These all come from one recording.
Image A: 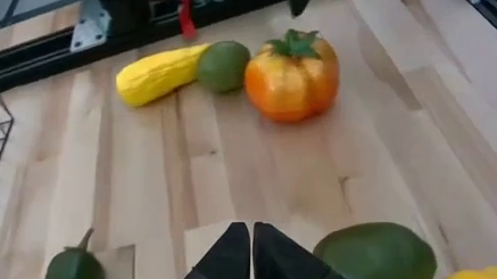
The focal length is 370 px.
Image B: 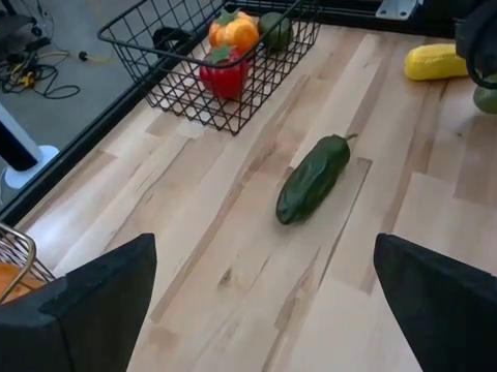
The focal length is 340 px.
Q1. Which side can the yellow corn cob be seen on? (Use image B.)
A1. Right

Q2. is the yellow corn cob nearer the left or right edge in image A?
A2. Left

